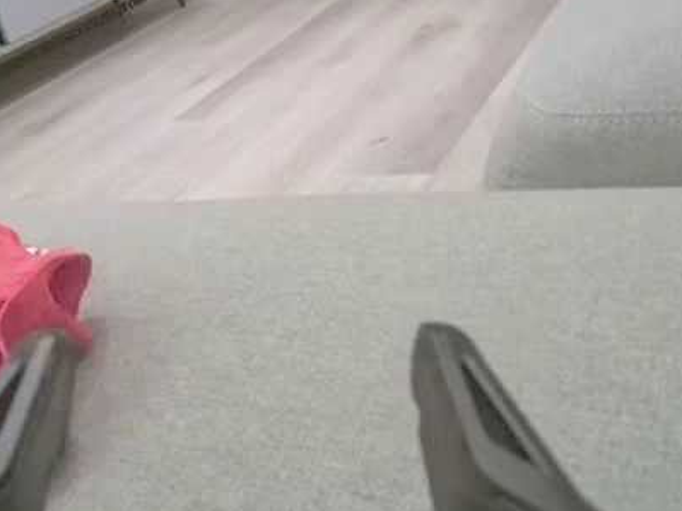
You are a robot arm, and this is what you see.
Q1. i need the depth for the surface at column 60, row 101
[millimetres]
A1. 2331 mm

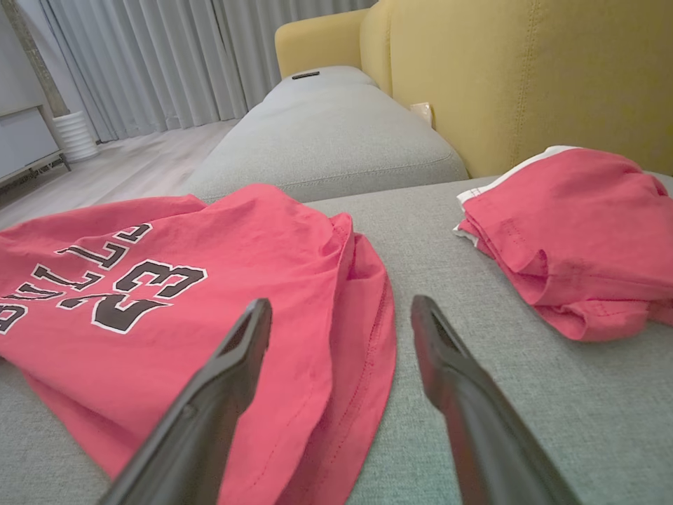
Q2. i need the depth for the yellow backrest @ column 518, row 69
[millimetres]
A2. 509 mm

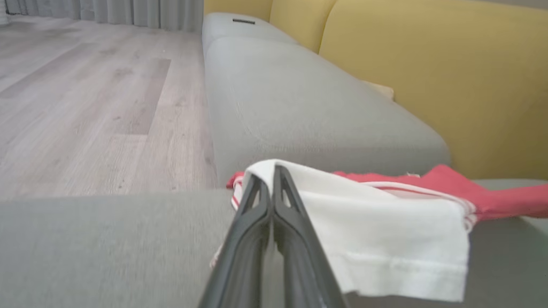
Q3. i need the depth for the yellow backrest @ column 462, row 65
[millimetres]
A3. 700 mm

